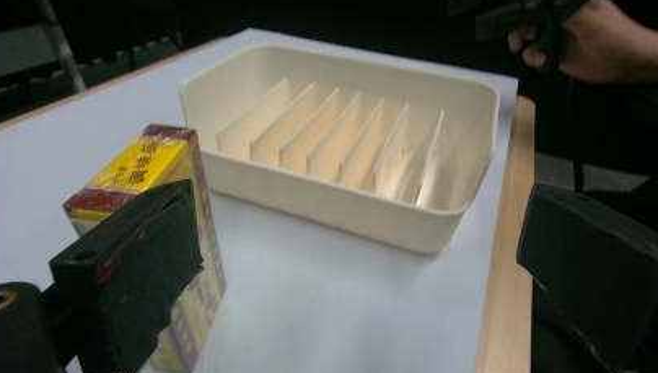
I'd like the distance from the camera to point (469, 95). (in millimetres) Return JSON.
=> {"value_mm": 307}
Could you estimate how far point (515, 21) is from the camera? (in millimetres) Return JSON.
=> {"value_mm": 337}
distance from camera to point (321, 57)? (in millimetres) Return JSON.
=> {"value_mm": 342}
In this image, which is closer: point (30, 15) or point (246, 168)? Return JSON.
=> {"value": "point (246, 168)"}
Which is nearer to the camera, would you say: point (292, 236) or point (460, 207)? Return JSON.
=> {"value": "point (460, 207)"}
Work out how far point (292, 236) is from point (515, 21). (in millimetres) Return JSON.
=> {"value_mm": 292}
